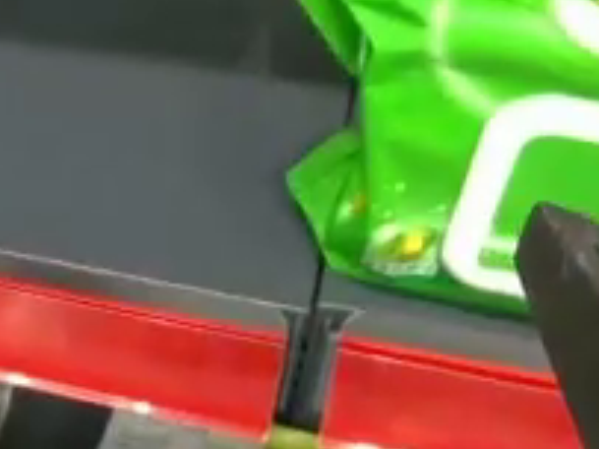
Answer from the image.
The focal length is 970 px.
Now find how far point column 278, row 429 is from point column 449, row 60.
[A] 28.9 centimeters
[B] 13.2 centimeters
B
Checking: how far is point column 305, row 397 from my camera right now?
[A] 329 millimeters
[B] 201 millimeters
A
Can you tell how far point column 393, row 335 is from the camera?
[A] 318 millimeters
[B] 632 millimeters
A
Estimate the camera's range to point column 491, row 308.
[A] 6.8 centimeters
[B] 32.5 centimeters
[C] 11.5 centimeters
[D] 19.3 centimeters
B
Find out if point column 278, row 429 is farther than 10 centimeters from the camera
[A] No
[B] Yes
B
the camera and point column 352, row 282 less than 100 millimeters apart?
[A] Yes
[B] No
B
